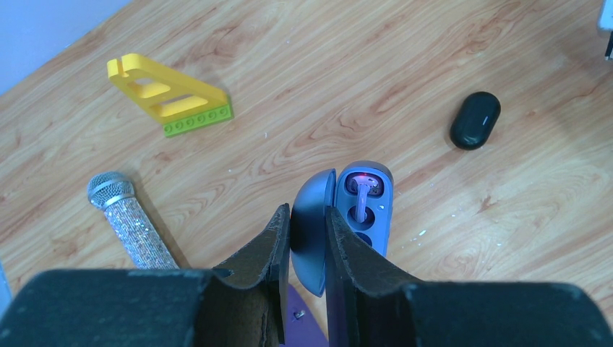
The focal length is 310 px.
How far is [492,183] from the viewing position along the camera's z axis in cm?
34.0

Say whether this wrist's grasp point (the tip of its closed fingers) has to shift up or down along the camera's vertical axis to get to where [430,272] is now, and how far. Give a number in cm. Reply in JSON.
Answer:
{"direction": "down", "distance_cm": 8.8}

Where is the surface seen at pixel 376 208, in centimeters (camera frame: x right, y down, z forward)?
(3.0, 1.5, 14.5)

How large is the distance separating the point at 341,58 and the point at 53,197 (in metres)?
0.445

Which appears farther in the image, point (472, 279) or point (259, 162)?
point (259, 162)

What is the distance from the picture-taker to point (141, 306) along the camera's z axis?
3.2cm

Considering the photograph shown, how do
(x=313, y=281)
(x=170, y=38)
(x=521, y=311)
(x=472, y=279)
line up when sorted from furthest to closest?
(x=170, y=38) → (x=472, y=279) → (x=313, y=281) → (x=521, y=311)

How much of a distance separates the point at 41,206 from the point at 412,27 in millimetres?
560

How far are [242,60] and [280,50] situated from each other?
5.3 centimetres

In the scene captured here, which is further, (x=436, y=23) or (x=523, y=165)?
(x=436, y=23)

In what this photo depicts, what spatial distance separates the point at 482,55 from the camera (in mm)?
359

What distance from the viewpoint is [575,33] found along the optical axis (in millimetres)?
344

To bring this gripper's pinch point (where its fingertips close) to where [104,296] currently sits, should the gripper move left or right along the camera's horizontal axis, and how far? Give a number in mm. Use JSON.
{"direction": "left", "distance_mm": 20}

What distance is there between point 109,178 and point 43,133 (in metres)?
0.182

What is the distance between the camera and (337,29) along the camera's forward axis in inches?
15.54

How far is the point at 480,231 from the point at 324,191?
0.270 meters

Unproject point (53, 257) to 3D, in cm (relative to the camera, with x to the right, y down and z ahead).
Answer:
(-35.8, 11.3, 42.8)

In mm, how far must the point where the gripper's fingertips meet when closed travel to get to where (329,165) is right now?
229

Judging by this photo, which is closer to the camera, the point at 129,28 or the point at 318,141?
the point at 318,141

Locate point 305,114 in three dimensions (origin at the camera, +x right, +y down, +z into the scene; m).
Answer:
(-0.008, -0.077, 0.388)

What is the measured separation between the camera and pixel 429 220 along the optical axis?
1.139ft

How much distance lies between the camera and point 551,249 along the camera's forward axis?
32.2 cm

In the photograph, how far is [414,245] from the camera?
34.7cm

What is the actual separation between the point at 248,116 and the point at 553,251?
1.233 ft

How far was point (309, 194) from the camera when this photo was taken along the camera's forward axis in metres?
0.143

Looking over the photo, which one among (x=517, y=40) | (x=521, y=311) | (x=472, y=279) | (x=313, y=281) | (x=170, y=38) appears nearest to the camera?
(x=521, y=311)

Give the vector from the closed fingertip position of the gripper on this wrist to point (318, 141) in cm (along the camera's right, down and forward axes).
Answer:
(0.9, -6.0, 23.2)
